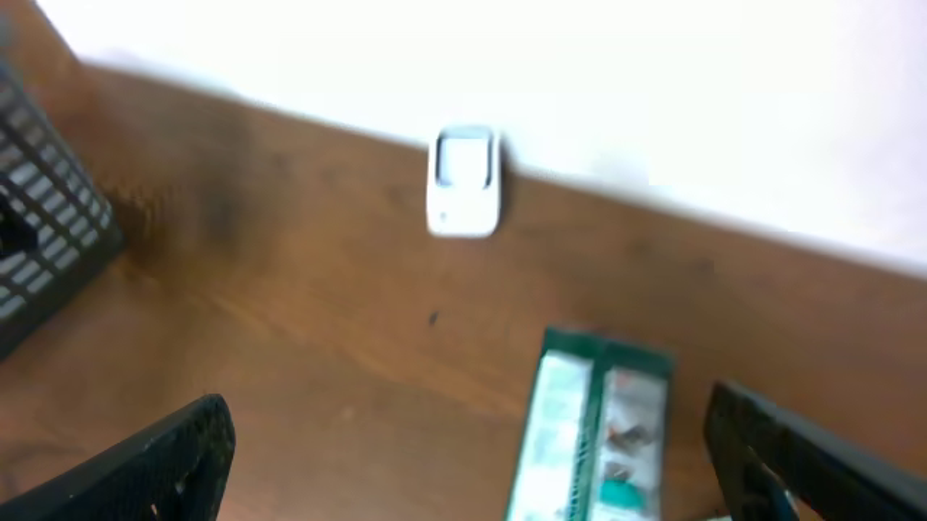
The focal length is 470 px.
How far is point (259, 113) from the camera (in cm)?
77.6
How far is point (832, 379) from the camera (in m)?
0.510
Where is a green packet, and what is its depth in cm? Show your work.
Pixel: (590, 460)
Edges: (526, 424), (664, 436)
Span in the image = sqrt((664 - 526)**2 + (436 - 424)**2) = 139 px
True span ~ 13.8 cm
Distance = focal length * true span / span in the image = 470 * 13.8 / 139 = 46.7 cm
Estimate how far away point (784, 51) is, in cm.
44.4
